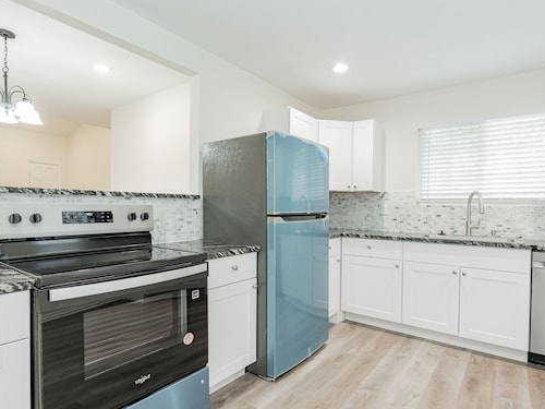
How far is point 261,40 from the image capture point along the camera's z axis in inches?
97.7

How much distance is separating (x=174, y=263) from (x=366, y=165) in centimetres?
241

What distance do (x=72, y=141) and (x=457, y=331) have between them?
23.3 feet

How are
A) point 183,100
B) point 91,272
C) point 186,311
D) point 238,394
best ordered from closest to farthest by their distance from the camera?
point 91,272 < point 186,311 < point 238,394 < point 183,100

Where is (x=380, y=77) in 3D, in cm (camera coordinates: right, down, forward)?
(102, -118, 307)

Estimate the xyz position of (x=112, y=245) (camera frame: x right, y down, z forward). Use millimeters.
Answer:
(-930, 245, 1969)

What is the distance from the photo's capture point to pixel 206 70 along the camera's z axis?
8.71 ft

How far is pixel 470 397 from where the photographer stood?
1919mm

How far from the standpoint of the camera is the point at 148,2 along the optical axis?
2067 millimetres

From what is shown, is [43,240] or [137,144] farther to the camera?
[137,144]

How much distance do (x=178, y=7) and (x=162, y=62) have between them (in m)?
0.43

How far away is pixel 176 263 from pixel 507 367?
2469 mm

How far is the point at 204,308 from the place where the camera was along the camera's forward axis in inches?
68.6

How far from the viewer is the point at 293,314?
227 centimetres

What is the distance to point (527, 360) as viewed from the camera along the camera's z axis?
91.9 inches

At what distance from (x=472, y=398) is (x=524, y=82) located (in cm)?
264

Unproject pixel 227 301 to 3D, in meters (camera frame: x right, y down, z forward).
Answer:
(-0.27, 0.59, 1.99)

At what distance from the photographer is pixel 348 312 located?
3.26 meters

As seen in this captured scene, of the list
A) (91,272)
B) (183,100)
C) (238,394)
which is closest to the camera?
(91,272)

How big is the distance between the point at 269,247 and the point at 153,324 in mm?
851

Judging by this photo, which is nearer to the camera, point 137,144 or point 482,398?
point 482,398

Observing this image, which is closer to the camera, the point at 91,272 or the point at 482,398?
the point at 91,272

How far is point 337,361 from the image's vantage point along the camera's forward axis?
2.42 metres
